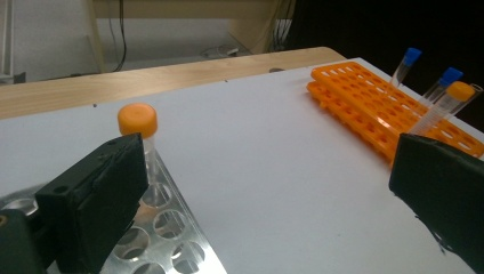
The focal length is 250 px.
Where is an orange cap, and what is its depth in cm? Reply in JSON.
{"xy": [136, 114], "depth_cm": 13.7}
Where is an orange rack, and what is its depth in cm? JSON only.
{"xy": [372, 106], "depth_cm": 36.2}
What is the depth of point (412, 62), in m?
0.339
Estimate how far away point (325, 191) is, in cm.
29.2
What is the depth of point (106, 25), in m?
1.370
